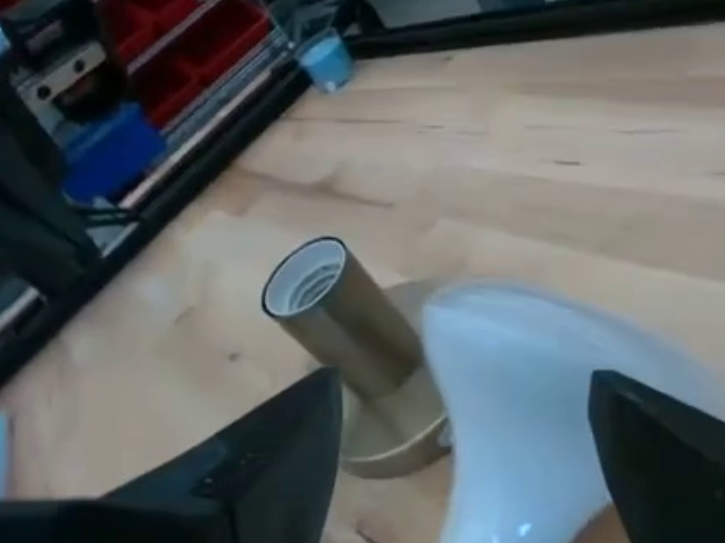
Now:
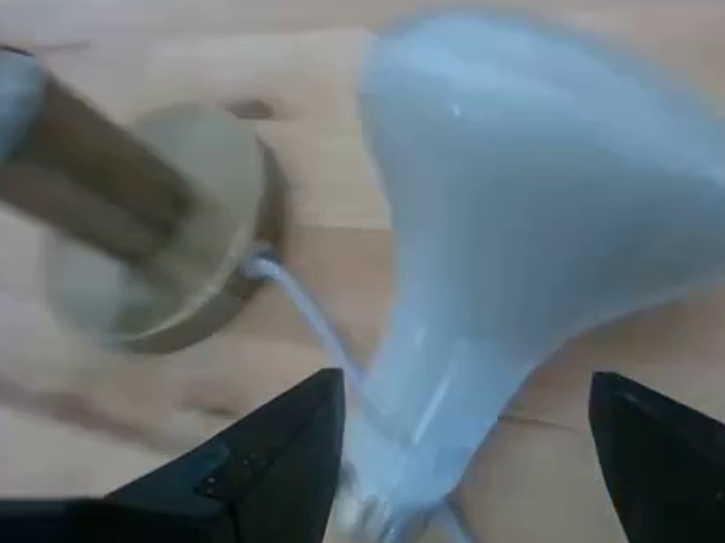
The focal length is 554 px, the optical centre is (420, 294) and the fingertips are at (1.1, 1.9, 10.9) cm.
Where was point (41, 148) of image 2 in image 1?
[331, 304]
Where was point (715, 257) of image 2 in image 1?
out of view
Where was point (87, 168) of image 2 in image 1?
[356, 326]
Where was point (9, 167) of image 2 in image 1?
[309, 315]
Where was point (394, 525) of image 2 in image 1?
out of view
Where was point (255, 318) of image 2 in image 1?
[427, 480]
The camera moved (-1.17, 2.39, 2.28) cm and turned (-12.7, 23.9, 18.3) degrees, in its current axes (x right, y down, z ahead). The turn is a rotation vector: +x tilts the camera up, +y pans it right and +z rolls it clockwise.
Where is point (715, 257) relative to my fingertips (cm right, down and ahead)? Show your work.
Match in image 1: out of view, so can't triangulate
Depth by eye ≈ 12.5 cm
Right of the camera = (x − centre x) × depth / focal length = (715 − 420) × 12.5 / 554 = 6.7 cm
Down from the camera = (y − centre y) × depth / focal length = (257 − 294) × 12.5 / 554 = -0.8 cm
Offset = (right, down, depth) − fingertips = (6.7, -0.8, 12.5) − (1.1, 1.9, 10.9) = (5.6, -2.7, 1.6) cm
Between the fingers? no
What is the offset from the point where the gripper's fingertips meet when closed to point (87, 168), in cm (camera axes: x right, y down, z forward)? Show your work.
Match in image 1: (356, 326)
Lens distortion: small
With the camera's turn undone = (356, 326) rotated by (12.7, -23.9, -18.3) degrees = (91, 261)
Parallax in y = 261 − 168 = 93 px
Pixels from centre = 261 − 294 = -33 px
Depth = (focal length × move down − pixels from centre × move ahead) / parallax = (554 × 2.39 − (-33) × 2.28) / 93 = (1324.06 − (-75.24)) / 93 = 1399.3 / 93 = 15.0 cm
Right of the camera = (x − centre x) × depth / focal length = (87 − 420) × 15.0 / 554 = -9.0 cm
Down from the camera = (y − centre y) × depth / focal length = (168 − 294) × 15.0 / 554 = -3.4 cm
Offset = (right, down, depth) − fingertips = (-9.0, -3.4, 15.0) − (1.1, 1.9, 10.9) = (-10.1, -5.3, 4.1) cm
Between the fingers? no
